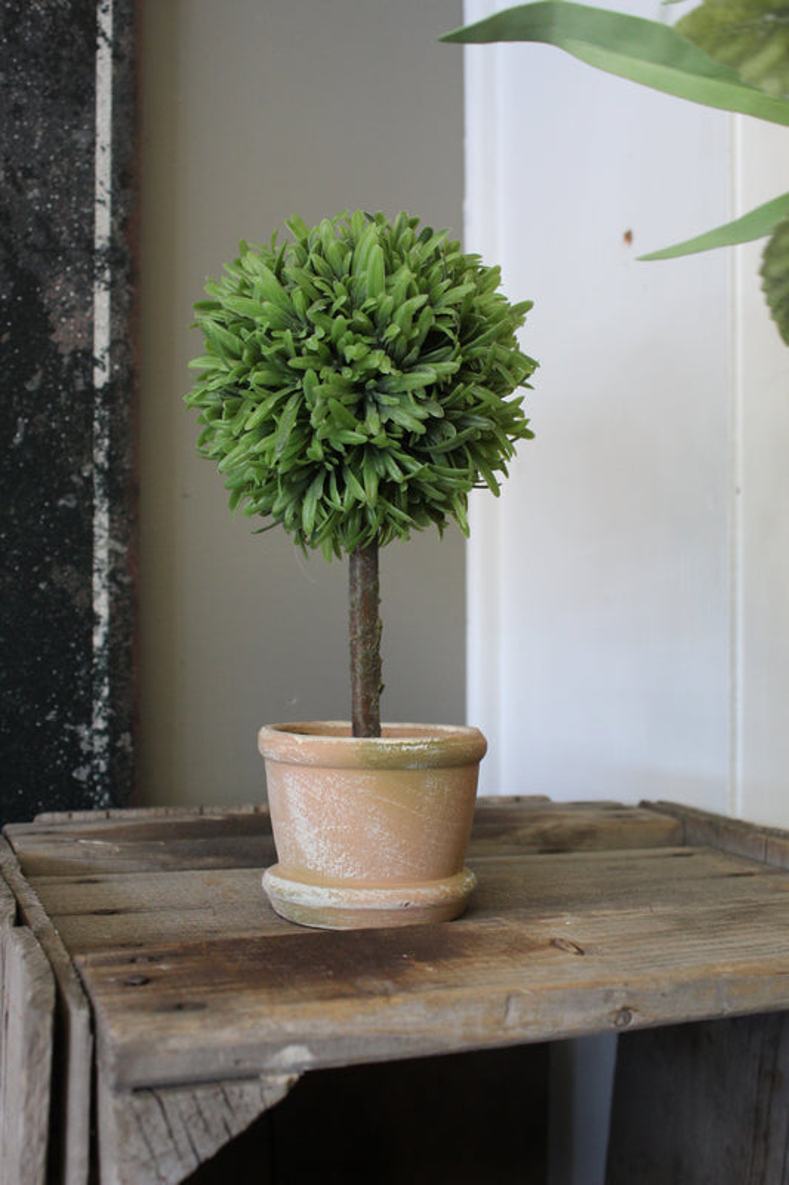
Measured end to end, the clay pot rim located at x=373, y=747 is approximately 0.095m.
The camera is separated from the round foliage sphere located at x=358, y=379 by 0.634m.
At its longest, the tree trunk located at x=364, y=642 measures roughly 0.083m.
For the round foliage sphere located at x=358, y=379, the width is 0.151m.
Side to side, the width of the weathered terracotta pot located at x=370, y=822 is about 0.093m.
